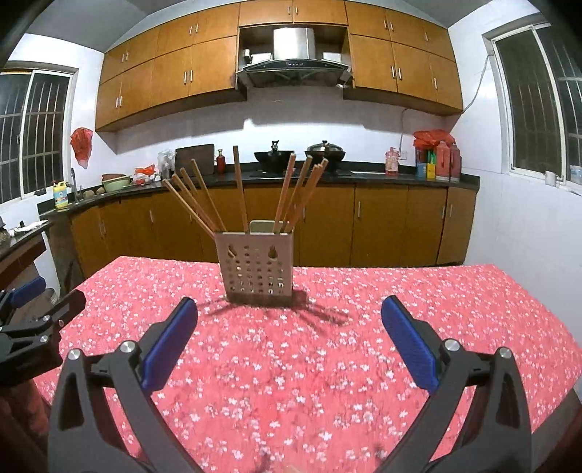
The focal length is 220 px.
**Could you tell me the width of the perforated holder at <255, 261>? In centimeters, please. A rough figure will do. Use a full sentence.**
The real-world width of the perforated holder at <255, 261> is close to 13 cm.

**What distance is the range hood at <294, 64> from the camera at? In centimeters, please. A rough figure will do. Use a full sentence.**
The range hood at <294, 64> appears at a camera distance of 128 cm.

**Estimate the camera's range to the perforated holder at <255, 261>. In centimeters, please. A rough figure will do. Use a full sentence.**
The z-distance from the camera to the perforated holder at <255, 261> is 37 cm.

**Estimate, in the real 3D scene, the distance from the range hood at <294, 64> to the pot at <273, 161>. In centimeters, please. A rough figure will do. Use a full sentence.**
The Euclidean distance from the range hood at <294, 64> to the pot at <273, 161> measures 78 cm.

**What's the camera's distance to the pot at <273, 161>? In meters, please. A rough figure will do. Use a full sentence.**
Along the camera's viewing axis, the pot at <273, 161> is 1.59 m out.

